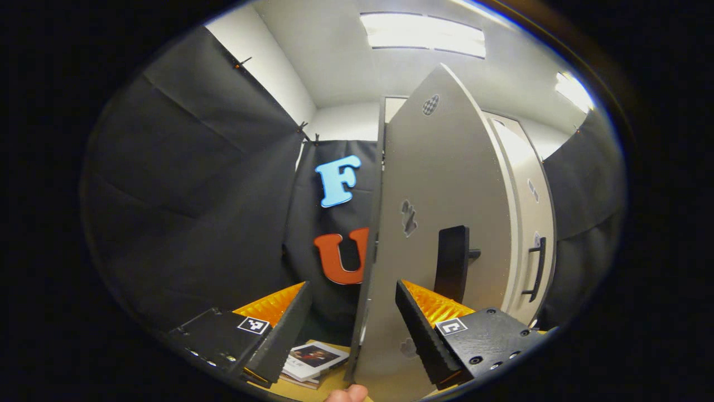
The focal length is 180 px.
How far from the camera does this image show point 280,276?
76.0 cm

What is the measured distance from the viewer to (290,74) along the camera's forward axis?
47.18 inches

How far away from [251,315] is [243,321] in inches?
0.64

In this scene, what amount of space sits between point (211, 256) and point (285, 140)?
29.28 inches

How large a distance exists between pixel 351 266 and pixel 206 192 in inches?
26.94

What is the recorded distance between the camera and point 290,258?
30.63 inches

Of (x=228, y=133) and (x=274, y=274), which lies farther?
(x=274, y=274)

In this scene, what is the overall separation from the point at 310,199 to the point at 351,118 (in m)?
1.300

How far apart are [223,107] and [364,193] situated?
2.541 ft

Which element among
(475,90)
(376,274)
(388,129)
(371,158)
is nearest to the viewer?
(376,274)

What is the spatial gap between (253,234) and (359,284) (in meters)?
0.528

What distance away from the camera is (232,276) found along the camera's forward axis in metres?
0.503

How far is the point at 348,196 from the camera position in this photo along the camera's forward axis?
82.0 cm

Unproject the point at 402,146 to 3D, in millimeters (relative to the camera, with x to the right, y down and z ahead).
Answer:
(86, -122, 308)

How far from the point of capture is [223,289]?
1.479 ft

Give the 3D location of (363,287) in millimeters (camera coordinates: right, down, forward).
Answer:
(13, 170, 287)

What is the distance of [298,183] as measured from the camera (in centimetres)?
91.0

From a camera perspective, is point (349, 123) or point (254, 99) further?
point (349, 123)

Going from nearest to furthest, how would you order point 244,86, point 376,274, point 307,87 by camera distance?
point 376,274 → point 244,86 → point 307,87

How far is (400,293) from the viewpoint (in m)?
0.129

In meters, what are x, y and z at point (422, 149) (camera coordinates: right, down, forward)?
(0.100, -0.092, 0.245)

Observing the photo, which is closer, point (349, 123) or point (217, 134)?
point (217, 134)

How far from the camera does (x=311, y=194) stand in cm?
88.2
